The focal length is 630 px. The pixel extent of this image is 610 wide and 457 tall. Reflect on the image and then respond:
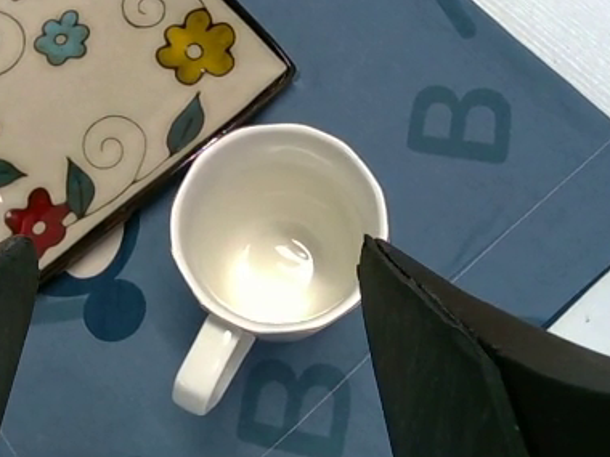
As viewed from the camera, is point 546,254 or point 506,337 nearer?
point 506,337

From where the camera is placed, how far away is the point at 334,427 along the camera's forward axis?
33.1 centimetres

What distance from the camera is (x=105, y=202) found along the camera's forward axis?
13.43 inches

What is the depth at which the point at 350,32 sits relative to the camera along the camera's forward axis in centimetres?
38.6

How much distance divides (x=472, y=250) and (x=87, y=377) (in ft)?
0.717

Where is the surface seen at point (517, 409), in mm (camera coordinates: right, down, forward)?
(25, 22, 81)

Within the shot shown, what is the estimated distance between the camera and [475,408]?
0.092 metres

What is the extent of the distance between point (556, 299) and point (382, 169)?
0.112m

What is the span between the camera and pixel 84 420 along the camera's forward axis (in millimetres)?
326

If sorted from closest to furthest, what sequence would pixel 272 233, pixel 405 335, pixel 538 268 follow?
pixel 405 335 < pixel 272 233 < pixel 538 268

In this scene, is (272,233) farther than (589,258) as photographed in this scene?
No

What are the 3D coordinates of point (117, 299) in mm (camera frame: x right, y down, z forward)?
(-104, 39, 342)

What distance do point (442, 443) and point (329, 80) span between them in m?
0.300

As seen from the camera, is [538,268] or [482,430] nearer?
[482,430]

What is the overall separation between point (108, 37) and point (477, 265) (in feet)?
0.836

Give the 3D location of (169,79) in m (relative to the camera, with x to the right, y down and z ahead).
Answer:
(-0.081, -0.090, 0.366)

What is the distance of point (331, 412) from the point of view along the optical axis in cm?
33.3

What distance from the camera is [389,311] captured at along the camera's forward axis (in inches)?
5.14

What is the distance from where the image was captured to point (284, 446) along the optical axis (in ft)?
1.076

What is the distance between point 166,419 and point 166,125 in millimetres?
162

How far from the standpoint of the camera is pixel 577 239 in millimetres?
357

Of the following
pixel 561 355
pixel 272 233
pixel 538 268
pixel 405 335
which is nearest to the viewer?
pixel 561 355

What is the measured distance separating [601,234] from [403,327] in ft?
0.901
